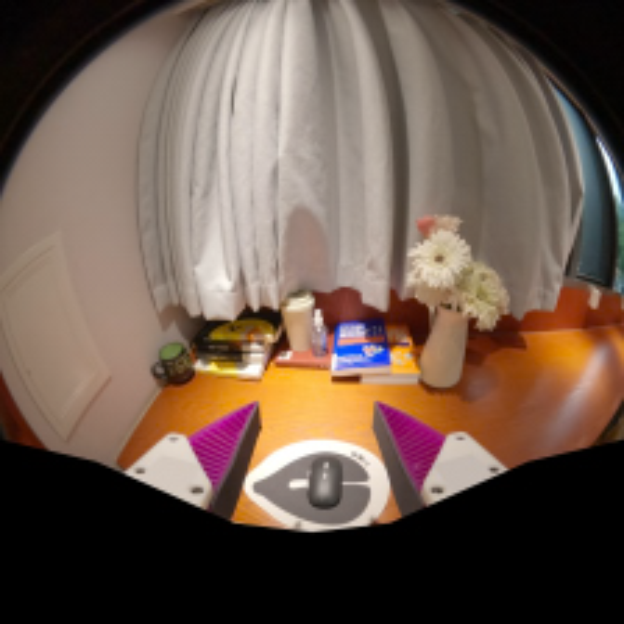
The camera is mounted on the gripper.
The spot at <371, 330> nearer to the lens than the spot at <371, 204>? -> No
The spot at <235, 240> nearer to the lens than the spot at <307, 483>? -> No
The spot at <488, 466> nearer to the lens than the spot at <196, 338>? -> Yes
